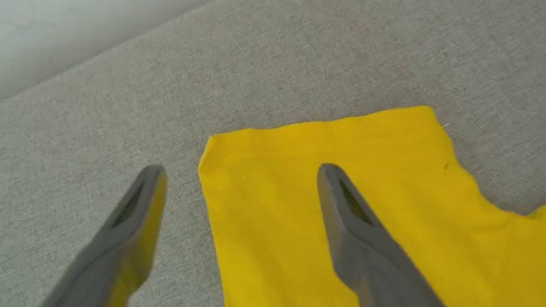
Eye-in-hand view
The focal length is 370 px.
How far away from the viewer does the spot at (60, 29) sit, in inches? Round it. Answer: 14 in
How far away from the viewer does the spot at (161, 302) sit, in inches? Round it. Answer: 8 in
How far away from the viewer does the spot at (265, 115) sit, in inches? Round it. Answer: 9 in
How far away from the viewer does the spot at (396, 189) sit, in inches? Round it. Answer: 8 in
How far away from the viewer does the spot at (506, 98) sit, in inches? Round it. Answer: 8 in
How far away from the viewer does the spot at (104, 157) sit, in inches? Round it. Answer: 9 in
